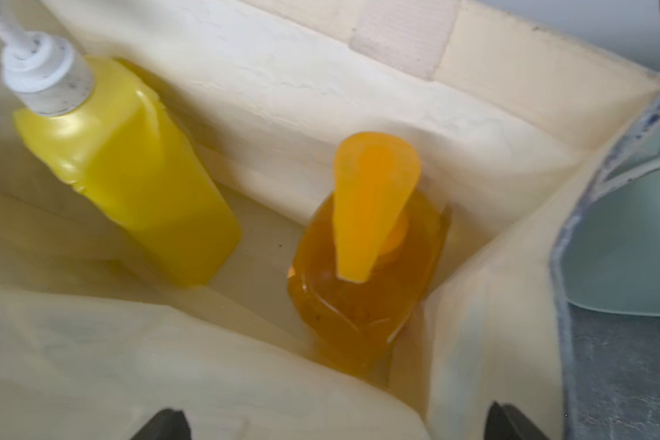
### Which way does the small yellow bottle at <97, 126> have to go in the picture to reach the orange bottle at <372, 242>? Up or down?
A) up B) down
B) down

### Looking at this image, is the orange bottle at <372, 242> placed to the right or the left of the small yellow bottle at <97, 126>?
A) left B) right
B) right

### Would the gripper's fingertips be past the orange bottle at <372, 242> after a 0.029 metres push forward?
A) Yes B) No
B) No

### Imagine the robot picked up the small yellow bottle at <97, 126> and placed it at the orange bottle at <372, 242>. Would it have moved the object closer to the camera or farther from the camera?
A) closer B) farther
A) closer

